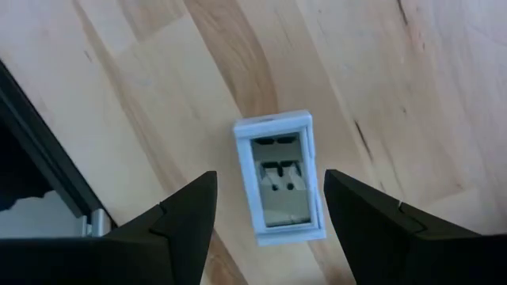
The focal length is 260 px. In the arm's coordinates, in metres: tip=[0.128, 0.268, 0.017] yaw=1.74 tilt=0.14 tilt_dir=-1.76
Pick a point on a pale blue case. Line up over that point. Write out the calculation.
Pale blue case: at (279, 178)
Where the gripper would land: (278, 174)
Gap right in the image ~ 0.001 m
Gap up in the image ~ -0.002 m
Image right, in the arm's axes = (cos(yaw), sin(yaw)) = (cos(1.74), sin(1.74)) = (-0.168, 0.986)
Image up, in the arm's axes = (-sin(yaw), cos(yaw)) = (-0.986, -0.168)
Move = gap right * image right + gap up * image up = 0.001 * (-0.168, 0.986) + (-0.002) * (-0.986, -0.168) = (0.002, 0.001) m
New position = tip + move = (0.128, 0.268) + (0.002, 0.001) = (0.130, 0.269) m
Length of the move = sqrt(0.002**2 + 0.001**2) = 0.002 m
Lined up before the move (within 0.02 m)? 0.002 < 0.02, so yes
